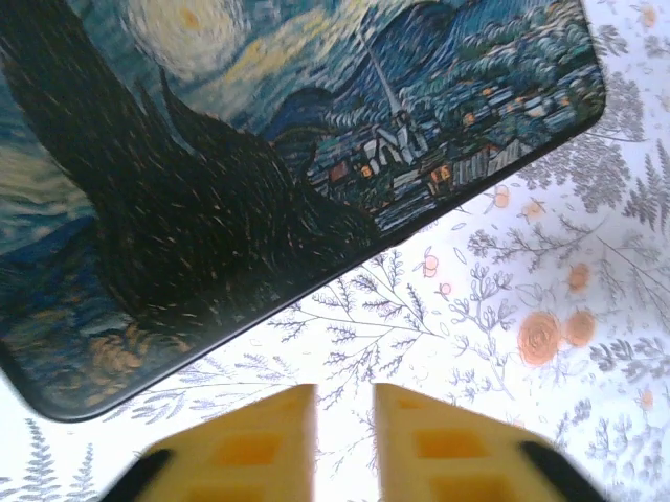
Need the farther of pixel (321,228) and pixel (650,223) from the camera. pixel (650,223)
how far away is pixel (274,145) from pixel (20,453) 18.2 centimetres
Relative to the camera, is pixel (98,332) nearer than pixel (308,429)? no
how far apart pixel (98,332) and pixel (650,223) 38.3 centimetres
